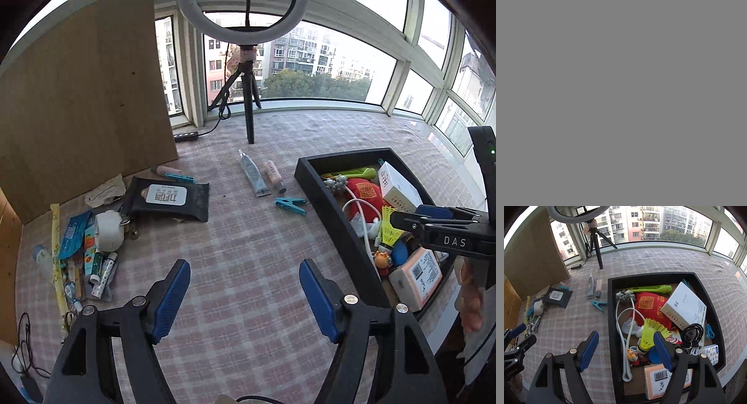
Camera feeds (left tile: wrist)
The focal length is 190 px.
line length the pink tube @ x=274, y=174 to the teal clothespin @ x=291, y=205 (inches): 3
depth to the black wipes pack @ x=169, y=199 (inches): 12
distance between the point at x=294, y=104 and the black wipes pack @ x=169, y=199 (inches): 19
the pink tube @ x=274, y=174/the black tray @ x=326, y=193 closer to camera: black tray
